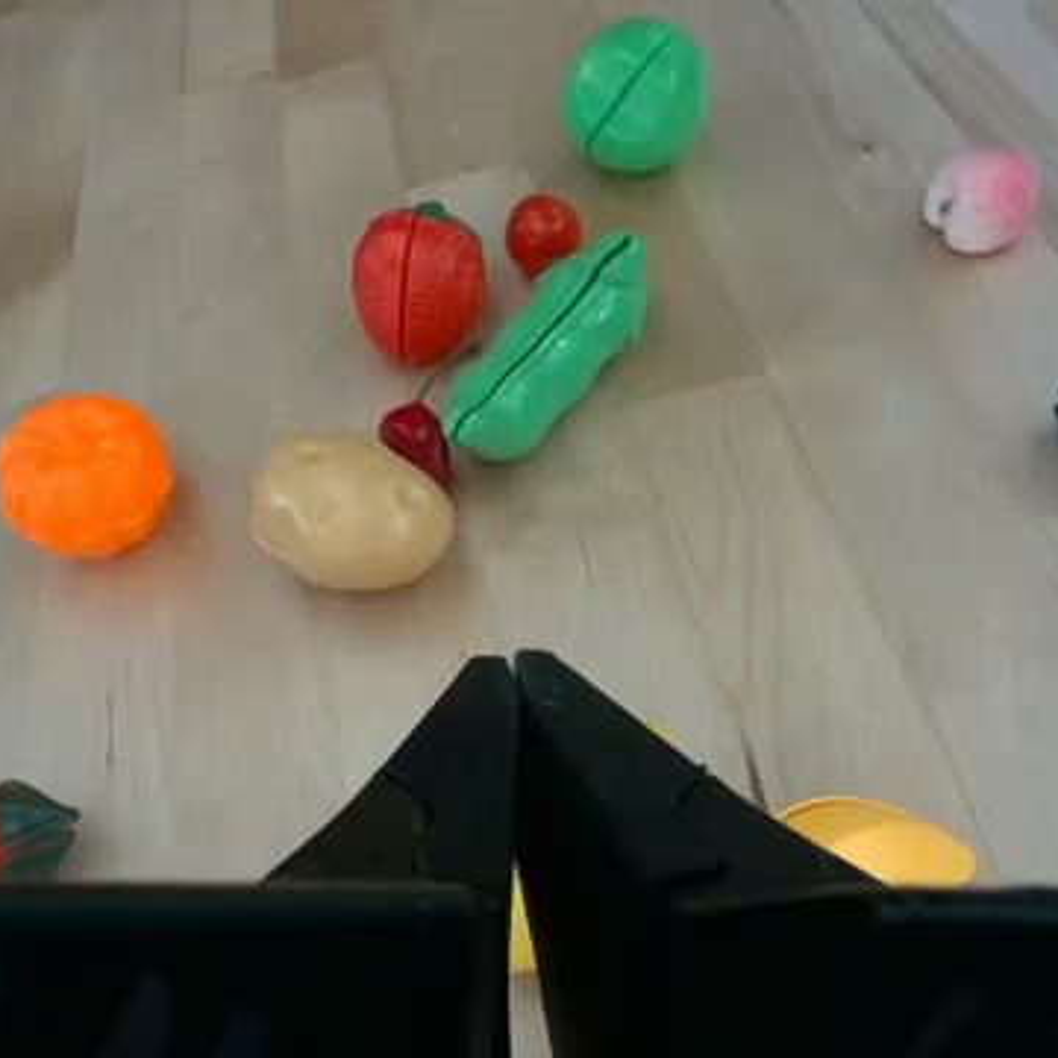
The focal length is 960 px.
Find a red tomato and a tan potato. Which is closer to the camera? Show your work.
Red tomato: pixel (545, 224), depth ~ 31.0 cm
Tan potato: pixel (357, 515), depth ~ 24.7 cm
Depths: 24.7 < 31.0
Closer to the camera: tan potato
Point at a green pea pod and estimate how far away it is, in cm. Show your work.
Position in the image: (577, 321)
Endpoints: (519, 316), (593, 383)
Span in pixels = sqrt((593 - 519)**2 + (383 - 316)**2) = 100 px
Real span ~ 2.9 cm
Distance from the camera = focal length * real span / span in pixels = 960 * 2.9 / 100 = 27.8 cm
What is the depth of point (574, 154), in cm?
35.6
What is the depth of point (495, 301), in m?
0.323
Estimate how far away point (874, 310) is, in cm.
28.6
